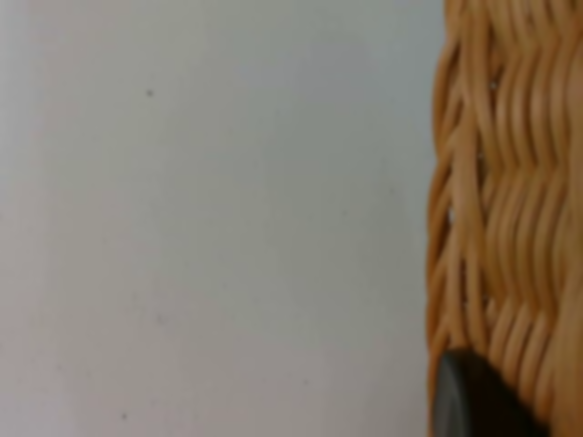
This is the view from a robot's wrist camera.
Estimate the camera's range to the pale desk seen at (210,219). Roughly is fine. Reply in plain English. The depth is 8 inches.
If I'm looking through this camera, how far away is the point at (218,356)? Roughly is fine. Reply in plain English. About 8 inches.
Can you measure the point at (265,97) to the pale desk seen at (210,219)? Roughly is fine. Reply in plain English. Estimated: 2 inches.
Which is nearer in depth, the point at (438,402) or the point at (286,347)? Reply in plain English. The point at (438,402), it seems.
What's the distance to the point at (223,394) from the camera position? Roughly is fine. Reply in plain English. It's about 8 inches away.
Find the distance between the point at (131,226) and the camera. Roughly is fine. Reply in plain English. Approximately 8 inches.
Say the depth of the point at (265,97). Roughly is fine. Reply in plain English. 9 inches from the camera.
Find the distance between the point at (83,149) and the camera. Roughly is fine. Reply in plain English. The depth is 8 inches.
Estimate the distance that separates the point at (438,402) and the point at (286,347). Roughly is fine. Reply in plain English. Roughly 4 inches.
